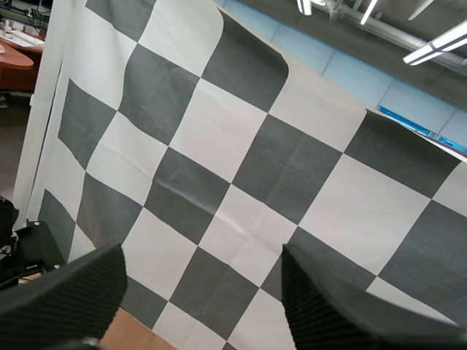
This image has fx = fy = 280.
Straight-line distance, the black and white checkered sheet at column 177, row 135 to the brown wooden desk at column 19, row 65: 188.3 cm.
